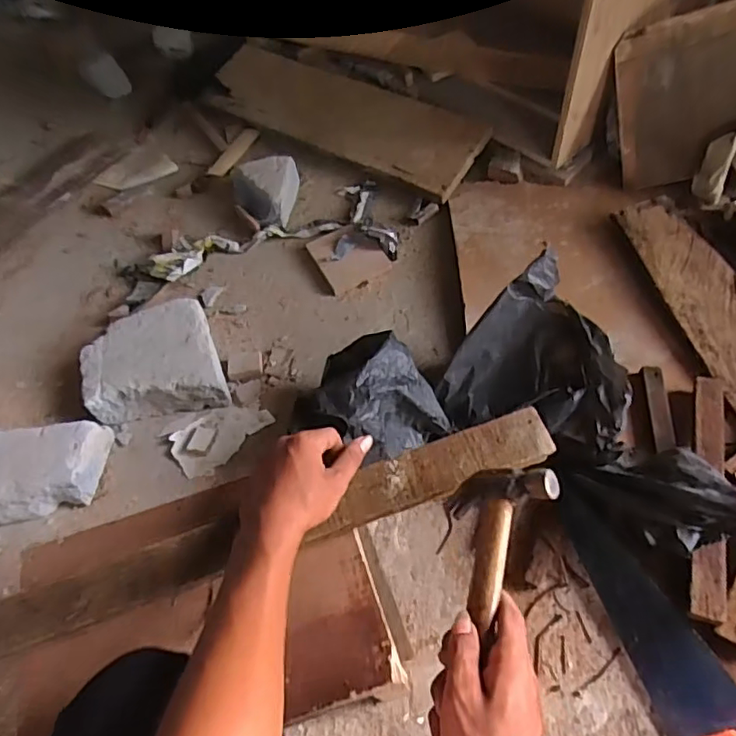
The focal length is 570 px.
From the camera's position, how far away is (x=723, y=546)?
0.66 m

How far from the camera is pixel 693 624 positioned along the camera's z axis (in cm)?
63.9

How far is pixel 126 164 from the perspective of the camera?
49.71 inches

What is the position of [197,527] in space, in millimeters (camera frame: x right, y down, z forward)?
(-158, 148, 530)

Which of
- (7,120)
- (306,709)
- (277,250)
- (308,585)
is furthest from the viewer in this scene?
(7,120)

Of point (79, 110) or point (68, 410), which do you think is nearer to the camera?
point (68, 410)

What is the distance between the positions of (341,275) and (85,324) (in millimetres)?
454

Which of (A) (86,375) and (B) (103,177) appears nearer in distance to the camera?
(A) (86,375)

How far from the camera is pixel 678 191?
1029 millimetres

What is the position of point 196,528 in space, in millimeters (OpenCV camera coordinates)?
(-158, 148, 528)

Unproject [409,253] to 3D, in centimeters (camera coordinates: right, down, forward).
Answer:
(7.5, -20.6, 102.6)

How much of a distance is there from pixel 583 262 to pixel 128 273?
80.7 centimetres

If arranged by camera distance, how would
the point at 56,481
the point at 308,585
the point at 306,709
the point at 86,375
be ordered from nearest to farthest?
the point at 306,709 < the point at 308,585 < the point at 56,481 < the point at 86,375

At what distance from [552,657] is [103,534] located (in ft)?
1.69

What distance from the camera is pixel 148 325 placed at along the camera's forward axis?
35.73 inches

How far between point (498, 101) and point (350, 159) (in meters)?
0.35

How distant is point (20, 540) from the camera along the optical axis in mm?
802

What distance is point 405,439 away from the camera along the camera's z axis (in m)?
0.76

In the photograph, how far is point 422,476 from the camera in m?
0.53

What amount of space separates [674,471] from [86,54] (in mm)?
1504

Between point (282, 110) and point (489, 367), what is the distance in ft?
2.61

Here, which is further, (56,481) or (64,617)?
(56,481)

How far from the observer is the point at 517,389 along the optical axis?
0.80 meters
